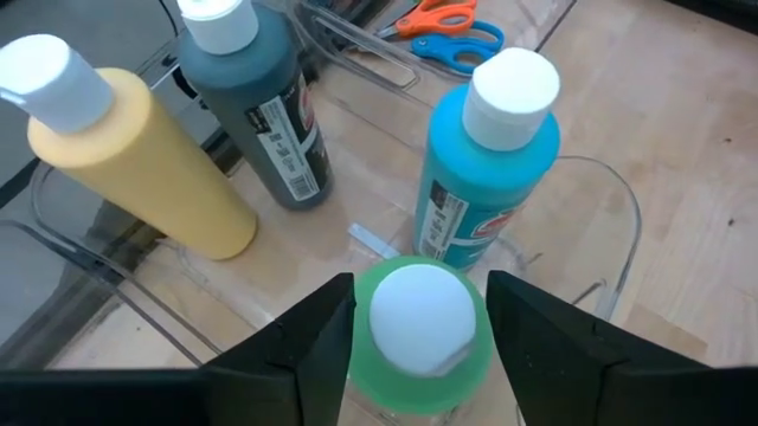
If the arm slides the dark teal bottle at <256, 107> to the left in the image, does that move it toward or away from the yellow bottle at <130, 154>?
toward

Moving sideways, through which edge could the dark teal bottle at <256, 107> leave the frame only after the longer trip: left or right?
right

